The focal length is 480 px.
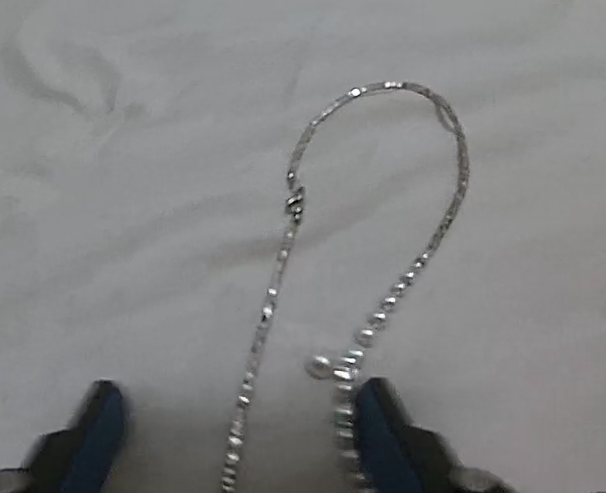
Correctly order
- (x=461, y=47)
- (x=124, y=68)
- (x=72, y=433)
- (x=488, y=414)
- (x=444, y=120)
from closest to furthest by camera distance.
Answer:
(x=72, y=433) → (x=488, y=414) → (x=444, y=120) → (x=461, y=47) → (x=124, y=68)

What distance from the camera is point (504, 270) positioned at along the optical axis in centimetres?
13.2

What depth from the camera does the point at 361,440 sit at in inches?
4.10

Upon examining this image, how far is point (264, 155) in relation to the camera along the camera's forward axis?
16.7 cm

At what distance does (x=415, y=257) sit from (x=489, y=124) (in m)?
0.067

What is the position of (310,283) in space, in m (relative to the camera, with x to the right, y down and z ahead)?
(0.002, 0.011, 0.136)

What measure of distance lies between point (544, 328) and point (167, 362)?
107mm

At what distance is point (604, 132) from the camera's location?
15.8 cm

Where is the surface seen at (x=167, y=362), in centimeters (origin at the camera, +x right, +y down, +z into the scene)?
(-3.8, 3.3, 12.7)

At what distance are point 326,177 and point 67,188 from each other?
102mm

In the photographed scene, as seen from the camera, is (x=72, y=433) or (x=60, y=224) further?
(x=60, y=224)

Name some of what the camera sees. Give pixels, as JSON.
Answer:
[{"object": "long silver necklace", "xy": [433, 238]}]

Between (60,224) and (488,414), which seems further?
(60,224)

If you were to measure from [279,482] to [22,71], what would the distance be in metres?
0.267

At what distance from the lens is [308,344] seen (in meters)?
0.126

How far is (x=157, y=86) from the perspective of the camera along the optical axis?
20.0 centimetres

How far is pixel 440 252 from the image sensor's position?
138mm

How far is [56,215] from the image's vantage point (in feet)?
0.541
